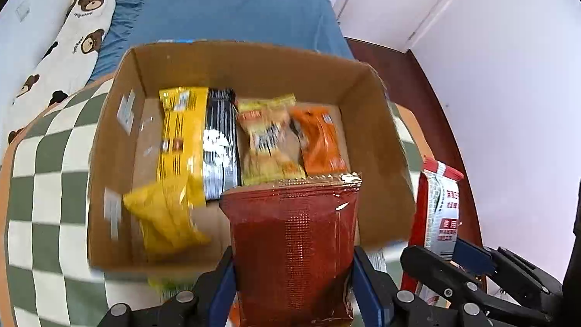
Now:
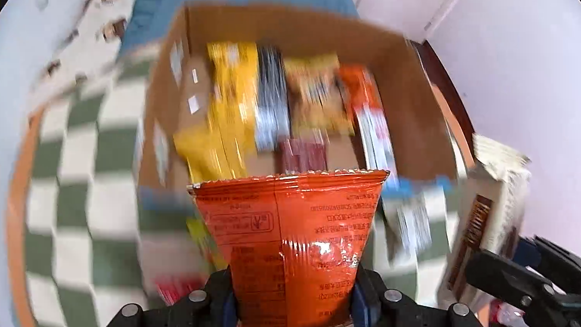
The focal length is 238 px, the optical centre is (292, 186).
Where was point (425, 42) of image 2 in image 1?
[409, 51]
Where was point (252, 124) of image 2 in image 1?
[200, 178]
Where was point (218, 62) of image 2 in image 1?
[167, 111]
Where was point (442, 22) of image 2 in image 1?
[428, 31]
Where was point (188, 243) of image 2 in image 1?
[148, 289]
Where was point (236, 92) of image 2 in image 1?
[183, 142]
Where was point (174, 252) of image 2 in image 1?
[137, 297]
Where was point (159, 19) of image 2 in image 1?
[136, 31]
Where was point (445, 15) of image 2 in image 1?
[429, 24]
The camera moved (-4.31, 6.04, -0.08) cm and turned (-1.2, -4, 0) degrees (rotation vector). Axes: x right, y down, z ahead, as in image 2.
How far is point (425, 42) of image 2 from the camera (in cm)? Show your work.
Same point in image 1: (409, 51)
Lens distortion: too large to triangulate
Depth by eye ≈ 176.0 cm
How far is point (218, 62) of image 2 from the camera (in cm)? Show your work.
Same point in image 1: (167, 111)
Lens distortion: too large to triangulate
Depth by eye ≈ 28.0 cm
